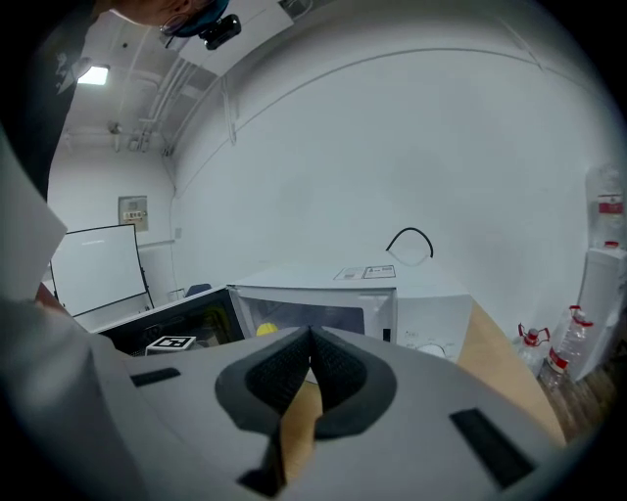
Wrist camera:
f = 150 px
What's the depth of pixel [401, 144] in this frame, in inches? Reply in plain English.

From where the picture was taken, pixel [401, 144] is about 20.3 in away.

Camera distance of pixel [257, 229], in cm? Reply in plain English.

The z-distance from the camera to pixel [257, 229] is 94.0 cm.

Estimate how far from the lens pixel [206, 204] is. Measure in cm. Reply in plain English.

Pixel [206, 204] sits 121.5 cm from the camera.

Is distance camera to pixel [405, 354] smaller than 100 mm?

Yes.

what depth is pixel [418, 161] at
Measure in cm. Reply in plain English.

The range from the camera to pixel [418, 161] is 49.9 cm.

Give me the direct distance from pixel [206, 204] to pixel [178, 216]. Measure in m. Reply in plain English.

The 3D distance between pixel [206, 204] and pixel [178, 216] comes to 0.913 m.

